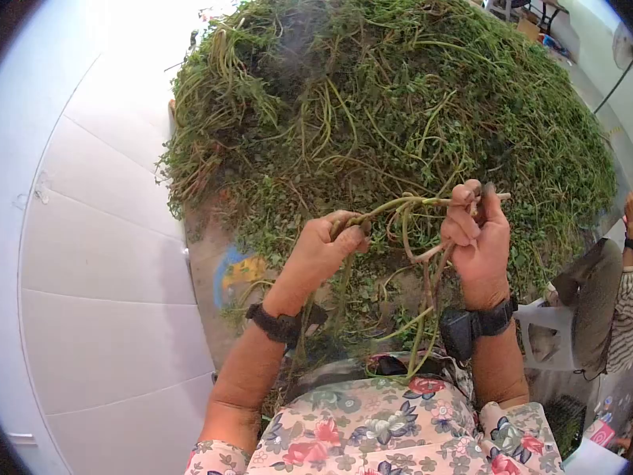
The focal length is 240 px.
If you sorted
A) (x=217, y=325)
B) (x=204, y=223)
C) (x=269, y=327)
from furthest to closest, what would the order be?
(x=204, y=223)
(x=217, y=325)
(x=269, y=327)

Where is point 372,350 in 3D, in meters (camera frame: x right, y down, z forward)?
(0.094, 0.189, 0.369)

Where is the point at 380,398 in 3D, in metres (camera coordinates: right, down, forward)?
(0.070, 0.179, 0.221)

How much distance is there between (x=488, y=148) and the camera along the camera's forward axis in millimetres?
386

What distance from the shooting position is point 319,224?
0.280m

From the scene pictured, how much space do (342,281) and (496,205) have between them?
0.272 m

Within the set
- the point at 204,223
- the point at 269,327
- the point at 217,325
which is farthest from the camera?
the point at 204,223

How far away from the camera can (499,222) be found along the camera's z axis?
8.14 inches

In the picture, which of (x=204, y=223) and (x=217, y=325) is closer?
(x=217, y=325)

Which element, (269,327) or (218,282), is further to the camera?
(218,282)

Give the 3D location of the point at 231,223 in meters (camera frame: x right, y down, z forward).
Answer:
(-0.177, -0.029, 0.485)

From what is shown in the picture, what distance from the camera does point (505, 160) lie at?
1.199 ft

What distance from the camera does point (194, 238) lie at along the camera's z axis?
1.638ft

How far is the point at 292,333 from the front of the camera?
28.2 cm

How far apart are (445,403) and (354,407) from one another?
103mm

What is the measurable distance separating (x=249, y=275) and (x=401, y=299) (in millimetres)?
281

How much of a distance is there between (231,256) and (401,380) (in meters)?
0.380

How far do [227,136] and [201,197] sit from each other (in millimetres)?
155

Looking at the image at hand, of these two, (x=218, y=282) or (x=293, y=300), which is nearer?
(x=293, y=300)

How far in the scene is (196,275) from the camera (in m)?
0.483

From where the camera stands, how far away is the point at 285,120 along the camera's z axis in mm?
452

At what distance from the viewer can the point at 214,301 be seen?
0.457 meters

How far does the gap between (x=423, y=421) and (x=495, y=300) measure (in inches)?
5.90
